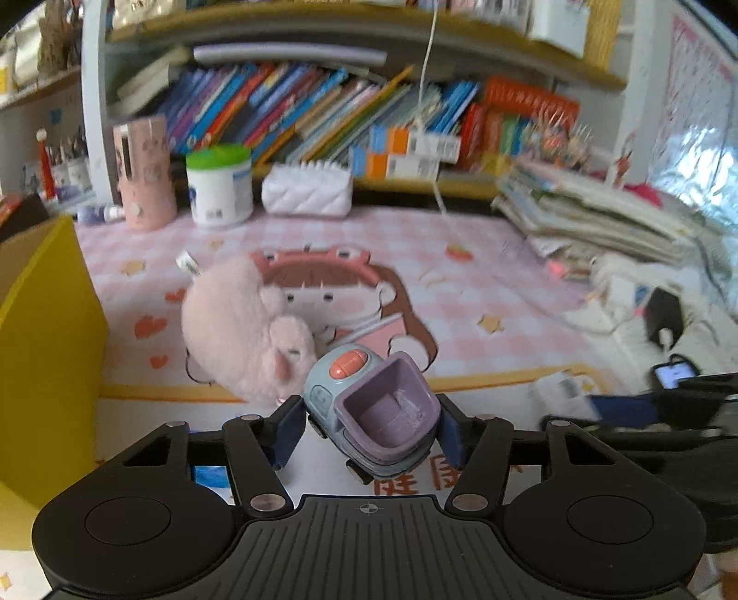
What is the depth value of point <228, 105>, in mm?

470

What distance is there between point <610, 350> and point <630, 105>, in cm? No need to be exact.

51

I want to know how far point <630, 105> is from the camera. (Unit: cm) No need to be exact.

42

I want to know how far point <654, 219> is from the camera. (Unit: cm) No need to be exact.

35

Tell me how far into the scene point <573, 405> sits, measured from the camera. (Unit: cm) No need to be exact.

18

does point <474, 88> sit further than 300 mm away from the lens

Yes.

